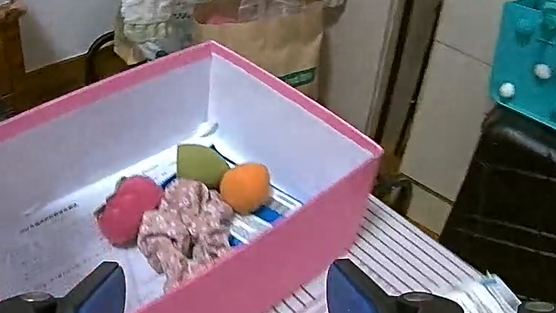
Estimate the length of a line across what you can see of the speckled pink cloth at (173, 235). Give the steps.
Actual span: about 7.9 cm
Edge pixels: (146, 257), (222, 199)
Span in pixels = sqrt((222 - 146)^2 + (257 - 199)^2) = 96 px
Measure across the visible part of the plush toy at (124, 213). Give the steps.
Actual span: about 6.2 cm
Edge pixels: (106, 239), (151, 179)
Span in pixels = sqrt((151 - 106)^2 + (239 - 179)^2) = 75 px
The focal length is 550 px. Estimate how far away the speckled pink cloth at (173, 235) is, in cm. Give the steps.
Depth = focal length * actual span / span in pixels = 550 * 7.9 / 96 = 45.3 cm
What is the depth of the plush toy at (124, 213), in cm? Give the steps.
Depth = focal length * actual span / span in pixels = 550 * 6.2 / 75 = 45.5 cm
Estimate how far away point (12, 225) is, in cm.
46.3
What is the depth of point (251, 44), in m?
1.284
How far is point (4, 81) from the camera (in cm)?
124.7
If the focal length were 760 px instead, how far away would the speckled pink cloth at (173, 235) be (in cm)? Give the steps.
Depth = focal length * actual span / span in pixels = 760 * 7.9 / 96 = 62.5 cm
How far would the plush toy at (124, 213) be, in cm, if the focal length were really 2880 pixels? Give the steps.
Depth = focal length * actual span / span in pixels = 2880 * 6.2 / 75 = 238.1 cm
